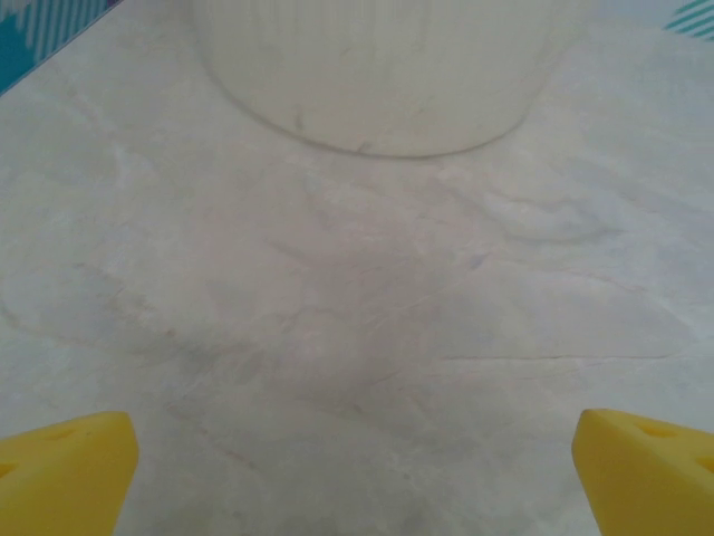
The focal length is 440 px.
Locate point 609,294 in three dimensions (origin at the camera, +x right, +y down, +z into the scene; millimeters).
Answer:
(119, 11, 199)

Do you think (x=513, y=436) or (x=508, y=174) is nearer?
(x=513, y=436)

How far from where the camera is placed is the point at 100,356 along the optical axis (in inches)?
6.21

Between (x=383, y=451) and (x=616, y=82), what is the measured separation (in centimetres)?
29.7

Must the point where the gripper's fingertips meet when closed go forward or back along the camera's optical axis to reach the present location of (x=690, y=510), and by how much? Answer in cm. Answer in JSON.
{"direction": "back", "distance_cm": 2.9}

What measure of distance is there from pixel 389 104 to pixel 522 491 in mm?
164

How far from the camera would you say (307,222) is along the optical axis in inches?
7.94

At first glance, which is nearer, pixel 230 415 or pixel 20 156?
pixel 230 415

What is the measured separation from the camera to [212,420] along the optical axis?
0.150 meters

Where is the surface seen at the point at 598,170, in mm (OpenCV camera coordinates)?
(140, -56, 246)

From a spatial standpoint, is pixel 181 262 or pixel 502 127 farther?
pixel 502 127

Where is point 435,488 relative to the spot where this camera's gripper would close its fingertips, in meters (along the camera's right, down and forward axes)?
(0.028, 0.039, 0.054)

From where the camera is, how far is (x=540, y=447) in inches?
6.23

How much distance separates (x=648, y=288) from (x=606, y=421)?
15.3 centimetres

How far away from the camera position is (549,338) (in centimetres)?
18.3

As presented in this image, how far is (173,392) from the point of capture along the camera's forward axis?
0.505 ft

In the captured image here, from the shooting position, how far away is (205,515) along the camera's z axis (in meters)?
0.135

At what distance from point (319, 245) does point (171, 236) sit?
0.064 meters

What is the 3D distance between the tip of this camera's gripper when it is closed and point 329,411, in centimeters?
6.6

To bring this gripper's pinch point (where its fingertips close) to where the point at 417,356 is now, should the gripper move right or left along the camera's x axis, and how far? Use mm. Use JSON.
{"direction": "right", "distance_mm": 26}

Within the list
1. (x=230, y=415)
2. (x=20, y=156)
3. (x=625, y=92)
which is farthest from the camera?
(x=625, y=92)

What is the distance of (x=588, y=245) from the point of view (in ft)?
0.703

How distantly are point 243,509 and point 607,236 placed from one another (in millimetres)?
205

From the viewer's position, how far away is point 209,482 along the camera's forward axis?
14.0 centimetres

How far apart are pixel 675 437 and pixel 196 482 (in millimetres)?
130

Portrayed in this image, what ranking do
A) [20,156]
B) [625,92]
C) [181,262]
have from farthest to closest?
[625,92] > [20,156] > [181,262]

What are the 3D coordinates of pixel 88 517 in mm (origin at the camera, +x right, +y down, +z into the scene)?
(-47, 45, 78)
